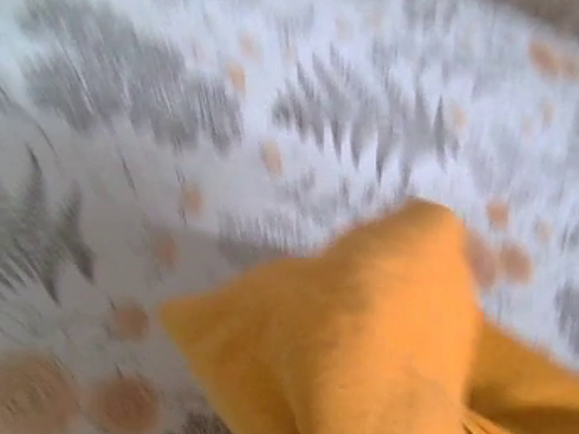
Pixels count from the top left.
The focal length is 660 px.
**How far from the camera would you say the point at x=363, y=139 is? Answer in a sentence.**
Seen from the camera, the point at x=363, y=139 lies at a depth of 43.6 cm.

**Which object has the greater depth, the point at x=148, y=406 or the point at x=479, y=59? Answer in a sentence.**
As for the point at x=148, y=406 and the point at x=479, y=59, the farther away is the point at x=479, y=59.

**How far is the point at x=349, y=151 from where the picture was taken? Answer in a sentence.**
The distance between the camera and the point at x=349, y=151 comes out to 42.5 cm.

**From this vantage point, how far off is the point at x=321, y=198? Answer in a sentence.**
Relative to the camera, the point at x=321, y=198 sits at a depth of 39.5 cm.

